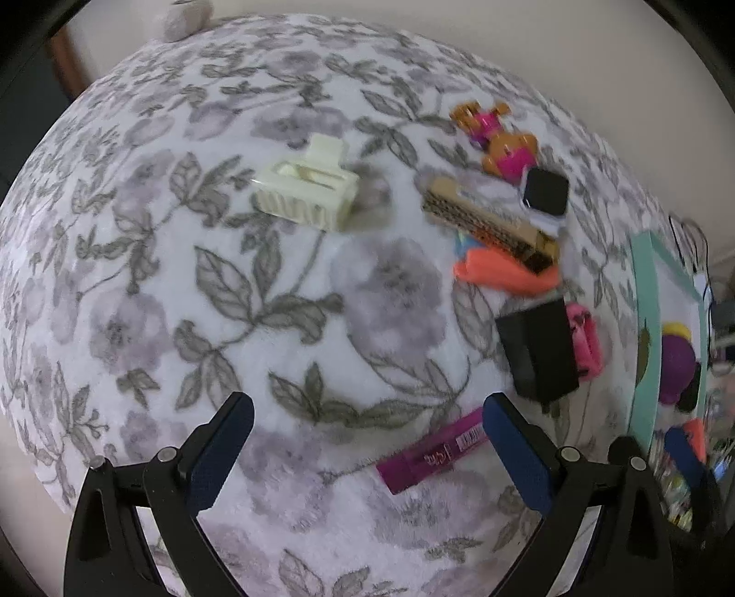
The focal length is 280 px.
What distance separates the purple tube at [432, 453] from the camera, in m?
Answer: 0.125 m.
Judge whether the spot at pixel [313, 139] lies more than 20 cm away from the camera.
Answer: Nope.
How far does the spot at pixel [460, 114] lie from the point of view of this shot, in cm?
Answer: 16.5 cm.
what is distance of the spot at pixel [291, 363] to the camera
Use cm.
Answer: 13.7 cm.
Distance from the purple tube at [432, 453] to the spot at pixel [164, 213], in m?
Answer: 0.218 m.
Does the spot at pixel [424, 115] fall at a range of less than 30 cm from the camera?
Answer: Yep.
